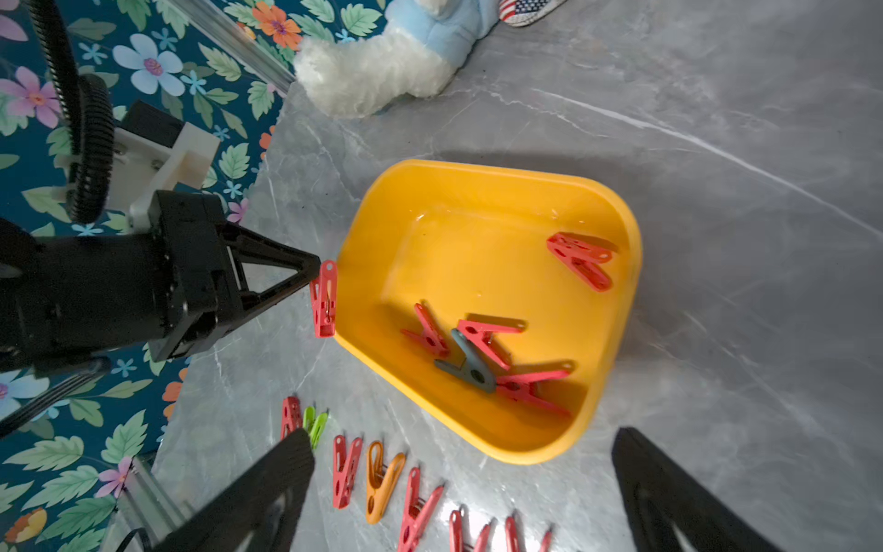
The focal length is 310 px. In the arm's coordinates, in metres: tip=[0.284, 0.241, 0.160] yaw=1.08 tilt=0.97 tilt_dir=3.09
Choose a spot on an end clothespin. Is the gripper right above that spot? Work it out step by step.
End clothespin: at (381, 474)
Spot straight below the gripper: (571, 423)
Error right in the picture ~ -0.169 m
Error up in the picture ~ -0.046 m
Picture right, in the arm's axes = (cos(yaw), sin(yaw)) = (cos(1.08), sin(1.08)) = (0.471, 0.882)
Picture up, in the arm's axes = (-sin(yaw), cos(yaw)) = (-0.882, 0.471)
Move = error right * picture right + error up * picture up = -0.169 * (0.471, 0.882) + (-0.046) * (-0.882, 0.471) = (-0.039, -0.171) m
New position = tip + move = (0.284, 0.241) + (-0.039, -0.171) = (0.245, 0.070) m
Length of the move = sqrt((-0.039)**2 + (-0.171)**2) = 0.175 m
Lined up (within 0.02 m)? 0.175 >= 0.02, so no
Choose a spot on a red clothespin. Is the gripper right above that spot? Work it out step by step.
Red clothespin: at (577, 254)
Spot straight below the gripper: (571, 423)
Error right in the picture ~ 0.023 m
Error up in the picture ~ 0.106 m
Picture right, in the arm's axes = (cos(yaw), sin(yaw)) = (cos(1.08), sin(1.08)) = (0.471, 0.882)
Picture up, in the arm's axes = (-sin(yaw), cos(yaw)) = (-0.882, 0.471)
Move = error right * picture right + error up * picture up = 0.023 * (0.471, 0.882) + 0.106 * (-0.882, 0.471) = (-0.083, 0.070) m
New position = tip + move = (0.284, 0.241) + (-0.083, 0.070) = (0.201, 0.311) m
Length of the move = sqrt((-0.083)**2 + 0.070**2) = 0.109 m
Lined up (within 0.02 m)? 0.109 >= 0.02, so no
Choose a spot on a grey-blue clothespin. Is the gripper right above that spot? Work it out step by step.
Grey-blue clothespin: at (473, 370)
Spot straight below the gripper: (571, 423)
Error right in the picture ~ -0.068 m
Error up in the picture ~ 0.033 m
Picture right, in the arm's axes = (cos(yaw), sin(yaw)) = (cos(1.08), sin(1.08)) = (0.471, 0.882)
Picture up, in the arm's axes = (-sin(yaw), cos(yaw)) = (-0.882, 0.471)
Move = error right * picture right + error up * picture up = -0.068 * (0.471, 0.882) + 0.033 * (-0.882, 0.471) = (-0.061, -0.044) m
New position = tip + move = (0.284, 0.241) + (-0.061, -0.044) = (0.223, 0.197) m
Length of the move = sqrt((-0.061)**2 + (-0.044)**2) = 0.075 m
Lined up (within 0.02 m)? 0.075 >= 0.02, so no
